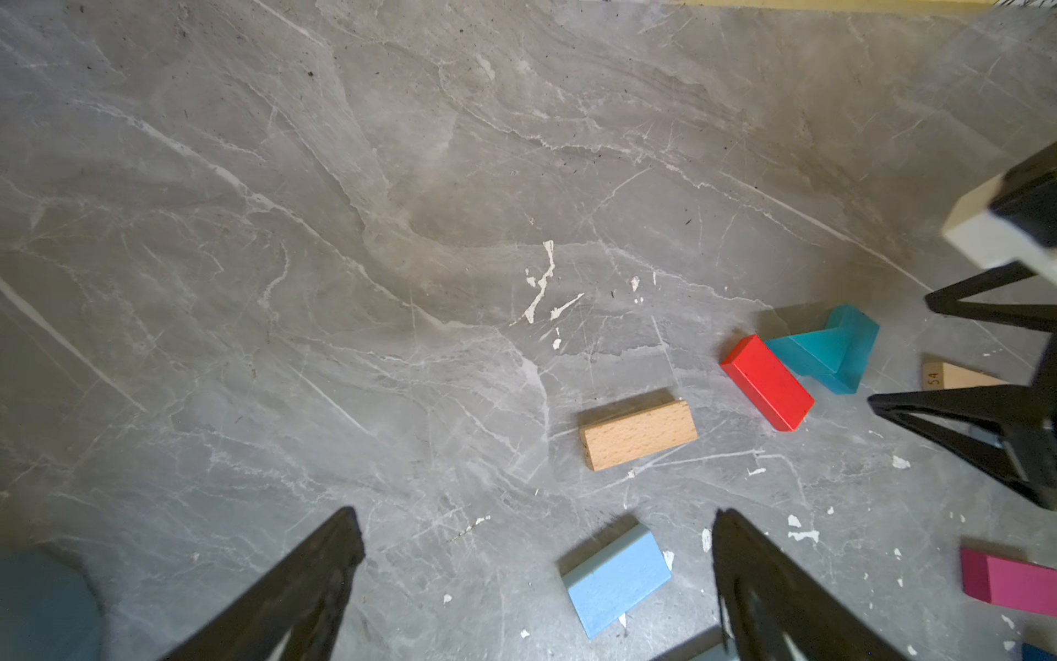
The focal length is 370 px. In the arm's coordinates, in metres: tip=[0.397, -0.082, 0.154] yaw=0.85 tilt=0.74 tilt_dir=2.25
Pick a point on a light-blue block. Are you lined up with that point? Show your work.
Light-blue block: at (622, 574)
Spot straight below the gripper: (495, 470)
Error right in the picture ≈ 0.075 m
Error up in the picture ≈ -0.054 m
Picture right, in the arm's axes = (cos(yaw), sin(yaw)) = (cos(0.85), sin(0.85)) = (0.660, 0.751)
Picture up, in the arm's axes = (-sin(yaw), cos(yaw)) = (-0.751, 0.660)
Move = error right * picture right + error up * picture up = 0.075 * (0.660, 0.751) + (-0.054) * (-0.751, 0.660) = (0.090, 0.021) m
Target = tip + move = (0.397, -0.082) + (0.090, 0.021) = (0.487, -0.061) m
Length of the move = sqrt(0.090^2 + 0.021^2) = 0.092 m
Lined up (within 0.02 m)? 0.092 >= 0.02, so no
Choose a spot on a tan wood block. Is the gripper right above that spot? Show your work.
Tan wood block: at (618, 442)
Spot straight below the gripper: (495, 470)
Error right in the picture ≈ 0.078 m
Error up in the picture ≈ 0.016 m
Picture right, in the arm's axes = (cos(yaw), sin(yaw)) = (cos(0.85), sin(0.85)) = (0.660, 0.751)
Picture up, in the arm's axes = (-sin(yaw), cos(yaw)) = (-0.751, 0.660)
Move = error right * picture right + error up * picture up = 0.078 * (0.660, 0.751) + 0.016 * (-0.751, 0.660) = (0.039, 0.069) m
Target = tip + move = (0.397, -0.082) + (0.039, 0.069) = (0.436, -0.013) m
Length of the move = sqrt(0.039^2 + 0.069^2) = 0.079 m
Lined up (within 0.02 m)? 0.079 >= 0.02, so no
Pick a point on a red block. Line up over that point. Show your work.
Red block: at (772, 389)
Spot straight below the gripper: (495, 470)
Error right in the picture ≈ 0.191 m
Error up in the picture ≈ 0.048 m
Picture right, in the arm's axes = (cos(yaw), sin(yaw)) = (cos(0.85), sin(0.85)) = (0.660, 0.751)
Picture up, in the arm's axes = (-sin(yaw), cos(yaw)) = (-0.751, 0.660)
Move = error right * picture right + error up * picture up = 0.191 * (0.660, 0.751) + 0.048 * (-0.751, 0.660) = (0.090, 0.175) m
Target = tip + move = (0.397, -0.082) + (0.090, 0.175) = (0.487, 0.093) m
Length of the move = sqrt(0.090^2 + 0.175^2) = 0.197 m
Lined up before moving (within 0.02 m)? 0.197 >= 0.02, so no
